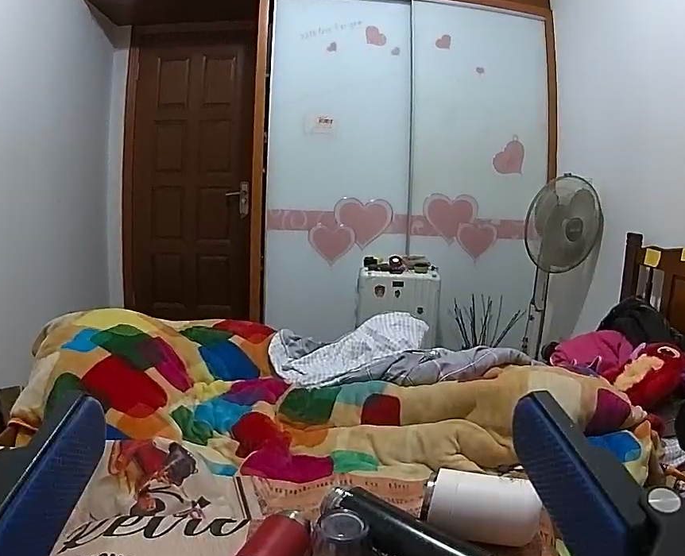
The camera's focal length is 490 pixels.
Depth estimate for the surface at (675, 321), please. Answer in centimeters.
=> 140.6 cm
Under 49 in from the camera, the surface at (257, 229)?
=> no
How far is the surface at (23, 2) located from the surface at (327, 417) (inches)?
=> 79.6 in
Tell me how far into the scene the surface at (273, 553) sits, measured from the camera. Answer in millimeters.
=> 435 mm
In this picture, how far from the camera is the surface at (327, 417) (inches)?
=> 39.5 in
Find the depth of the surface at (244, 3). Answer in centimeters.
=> 241.2 cm
